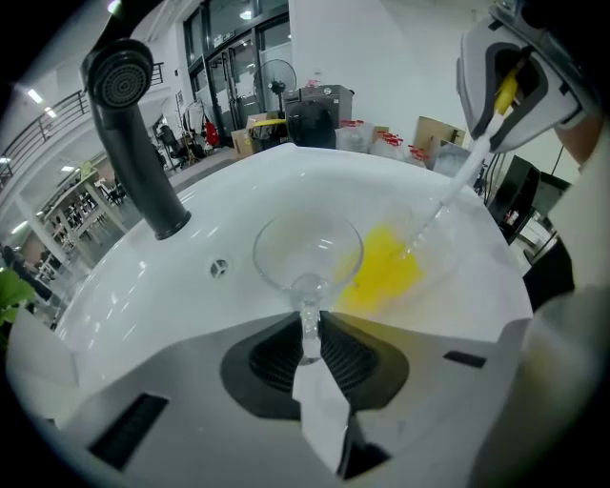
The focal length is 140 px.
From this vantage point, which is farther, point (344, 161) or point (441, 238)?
point (344, 161)

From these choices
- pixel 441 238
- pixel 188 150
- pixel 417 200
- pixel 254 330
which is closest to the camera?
pixel 254 330

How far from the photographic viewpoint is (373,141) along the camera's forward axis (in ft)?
4.04

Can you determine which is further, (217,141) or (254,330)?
(217,141)

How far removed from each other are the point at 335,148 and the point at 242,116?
8.621 feet

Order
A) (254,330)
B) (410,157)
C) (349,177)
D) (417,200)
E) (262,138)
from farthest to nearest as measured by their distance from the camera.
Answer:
(262,138) > (410,157) > (349,177) > (417,200) > (254,330)

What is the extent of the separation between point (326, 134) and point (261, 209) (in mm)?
1530

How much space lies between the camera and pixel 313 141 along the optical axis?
4.458 ft

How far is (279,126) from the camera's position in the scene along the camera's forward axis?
1.53 meters

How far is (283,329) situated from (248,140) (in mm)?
2627

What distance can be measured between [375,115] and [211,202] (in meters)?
2.28

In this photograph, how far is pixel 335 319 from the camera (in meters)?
0.09

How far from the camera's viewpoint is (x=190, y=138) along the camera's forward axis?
99.77 inches

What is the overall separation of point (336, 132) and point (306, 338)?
1.52 meters

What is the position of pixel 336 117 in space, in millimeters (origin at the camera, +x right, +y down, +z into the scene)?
(276, -1179, 1089)

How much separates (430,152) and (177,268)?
202.0 cm

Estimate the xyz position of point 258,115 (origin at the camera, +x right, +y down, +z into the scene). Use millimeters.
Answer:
(-844, -2200, 1940)

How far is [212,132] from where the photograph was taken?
8.740ft

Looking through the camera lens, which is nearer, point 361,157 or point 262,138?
point 361,157

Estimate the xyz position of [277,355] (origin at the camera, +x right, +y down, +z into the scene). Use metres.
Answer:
(-0.016, 0.063, 0.067)

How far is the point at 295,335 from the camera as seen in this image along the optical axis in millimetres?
91

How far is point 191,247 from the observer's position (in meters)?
0.11

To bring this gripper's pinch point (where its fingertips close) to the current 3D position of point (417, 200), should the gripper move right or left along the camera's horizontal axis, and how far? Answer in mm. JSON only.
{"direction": "right", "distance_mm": 130}

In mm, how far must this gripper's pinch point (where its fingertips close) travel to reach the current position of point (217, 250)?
101

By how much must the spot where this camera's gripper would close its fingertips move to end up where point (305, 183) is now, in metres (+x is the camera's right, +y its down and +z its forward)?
(-0.011, -0.133, 0.075)

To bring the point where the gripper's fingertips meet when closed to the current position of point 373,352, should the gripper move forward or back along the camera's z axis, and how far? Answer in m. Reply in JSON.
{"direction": "back", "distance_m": 0.061}

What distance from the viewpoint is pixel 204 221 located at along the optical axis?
12.9cm
